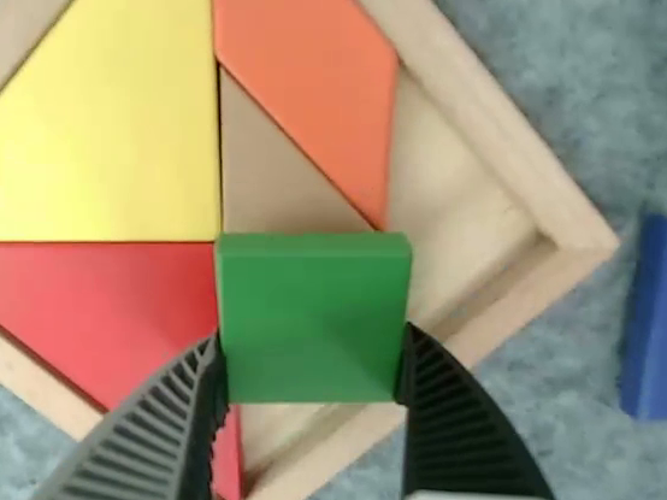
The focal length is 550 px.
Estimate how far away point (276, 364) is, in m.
0.111
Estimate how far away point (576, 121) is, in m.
0.112
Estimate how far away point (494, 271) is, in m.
0.122
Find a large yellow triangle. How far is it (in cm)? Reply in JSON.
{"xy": [99, 136], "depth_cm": 10.7}
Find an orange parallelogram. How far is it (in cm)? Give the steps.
Position in the image: (304, 86)
Opposite edges: (280, 127), (380, 32)
Apparent size = sqrt((380 - 280)**2 + (127 - 32)**2) = 138 px
Real size ~ 2.5 cm
Distance = focal length * real size / apparent size = 550 * 2.5 / 138 = 10.0 cm
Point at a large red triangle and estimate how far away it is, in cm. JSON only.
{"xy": [76, 303], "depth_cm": 12.0}
